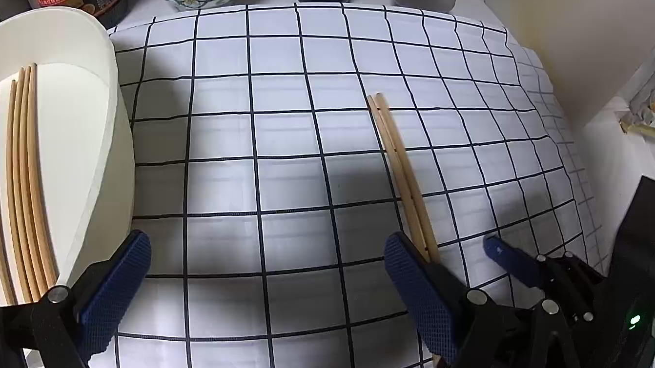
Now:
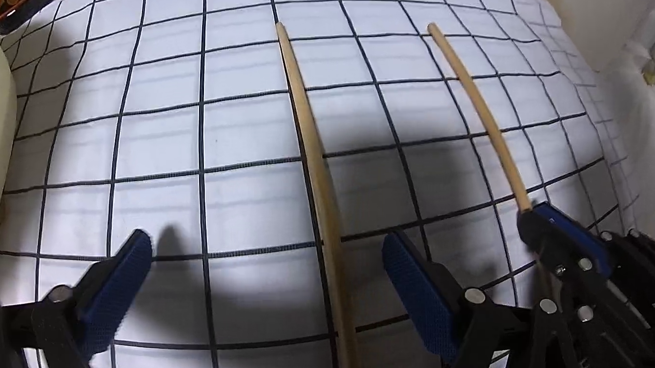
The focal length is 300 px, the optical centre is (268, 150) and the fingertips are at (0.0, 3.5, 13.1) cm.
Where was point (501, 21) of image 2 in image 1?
[509, 94]
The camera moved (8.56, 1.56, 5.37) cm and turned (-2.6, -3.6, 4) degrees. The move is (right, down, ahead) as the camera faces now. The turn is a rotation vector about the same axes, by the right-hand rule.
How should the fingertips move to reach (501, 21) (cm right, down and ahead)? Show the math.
In image 1: (509, 94)
Lens distortion: too large to triangulate
Estimated depth ≈ 18.2 cm
Right of the camera ≈ 20.1 cm
Down from the camera ≈ -11.1 cm
From the fingertips = (right, down, depth) - fingertips = (20.1, -11.1, 18.2) - (0.0, 3.5, 13.1) = (20.1, -14.6, 5.1) cm
Is that point where the fingertips would close? no
